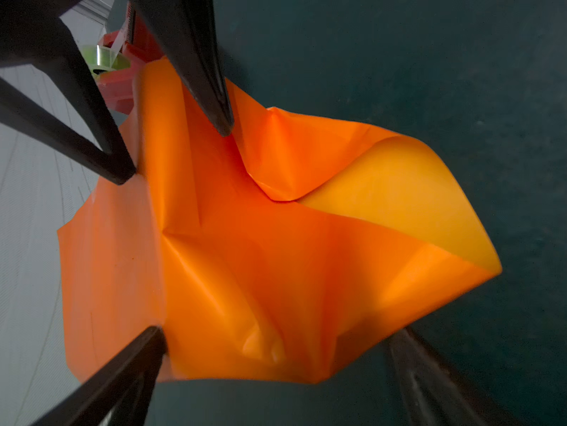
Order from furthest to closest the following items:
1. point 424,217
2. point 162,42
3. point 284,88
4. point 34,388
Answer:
point 34,388
point 284,88
point 424,217
point 162,42

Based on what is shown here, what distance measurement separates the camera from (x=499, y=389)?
0.087 meters

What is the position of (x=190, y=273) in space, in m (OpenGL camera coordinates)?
(-0.032, -0.019, -0.081)

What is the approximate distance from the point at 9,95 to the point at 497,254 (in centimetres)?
17.5

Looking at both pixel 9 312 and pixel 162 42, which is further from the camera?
pixel 9 312

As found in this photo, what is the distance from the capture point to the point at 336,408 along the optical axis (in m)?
0.123

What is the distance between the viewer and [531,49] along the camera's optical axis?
0.086 meters

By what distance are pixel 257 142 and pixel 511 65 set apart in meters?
0.108

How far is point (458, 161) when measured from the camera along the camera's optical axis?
3.86 inches

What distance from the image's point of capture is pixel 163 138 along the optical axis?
10.1 cm

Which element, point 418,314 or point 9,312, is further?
point 9,312

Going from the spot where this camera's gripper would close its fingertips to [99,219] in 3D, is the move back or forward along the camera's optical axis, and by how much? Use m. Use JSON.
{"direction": "forward", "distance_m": 0.049}

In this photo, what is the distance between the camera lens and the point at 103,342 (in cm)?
12.7

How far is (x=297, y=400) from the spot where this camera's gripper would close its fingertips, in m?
0.067

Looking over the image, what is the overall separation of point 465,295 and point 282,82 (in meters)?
0.151

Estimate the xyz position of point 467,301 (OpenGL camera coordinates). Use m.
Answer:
(0.071, -0.032, -0.094)

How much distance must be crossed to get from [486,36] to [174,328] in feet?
0.520

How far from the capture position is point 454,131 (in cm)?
9.9

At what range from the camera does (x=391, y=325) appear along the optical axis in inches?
3.44

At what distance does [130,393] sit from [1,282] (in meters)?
0.410

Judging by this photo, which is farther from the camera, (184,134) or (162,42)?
(184,134)

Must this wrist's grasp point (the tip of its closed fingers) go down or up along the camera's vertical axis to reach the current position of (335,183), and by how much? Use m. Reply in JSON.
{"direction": "up", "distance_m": 0.062}

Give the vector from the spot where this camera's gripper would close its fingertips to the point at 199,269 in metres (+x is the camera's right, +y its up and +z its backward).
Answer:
(-0.027, 0.030, 0.015)

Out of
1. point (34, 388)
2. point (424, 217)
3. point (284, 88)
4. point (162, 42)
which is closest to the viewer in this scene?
point (162, 42)

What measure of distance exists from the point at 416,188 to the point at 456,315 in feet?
0.160

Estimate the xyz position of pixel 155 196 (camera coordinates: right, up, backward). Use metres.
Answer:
(-0.051, 0.006, -0.093)

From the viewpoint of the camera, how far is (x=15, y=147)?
0.363 m
